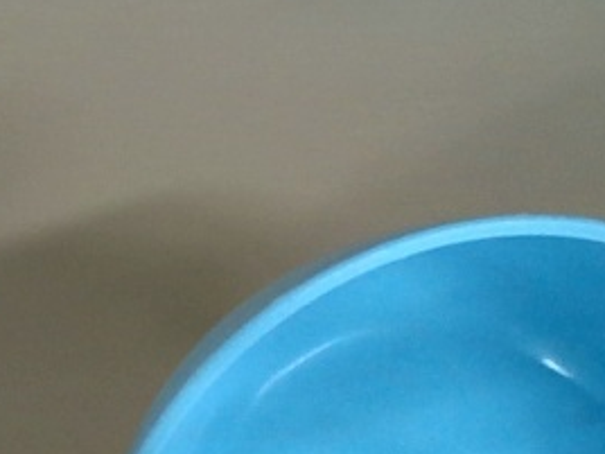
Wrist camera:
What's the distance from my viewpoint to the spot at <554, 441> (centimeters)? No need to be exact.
Looks like 18 centimeters.
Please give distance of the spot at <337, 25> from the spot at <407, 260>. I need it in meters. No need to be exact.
Just about 0.11 meters.
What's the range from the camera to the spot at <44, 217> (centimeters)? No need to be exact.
The spot at <44, 217> sits about 25 centimeters away.
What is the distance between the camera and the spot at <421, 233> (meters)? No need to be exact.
Close to 0.14 meters.
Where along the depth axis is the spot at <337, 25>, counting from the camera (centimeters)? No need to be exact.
26 centimeters, roughly.
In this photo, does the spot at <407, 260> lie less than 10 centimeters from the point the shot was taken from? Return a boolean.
False
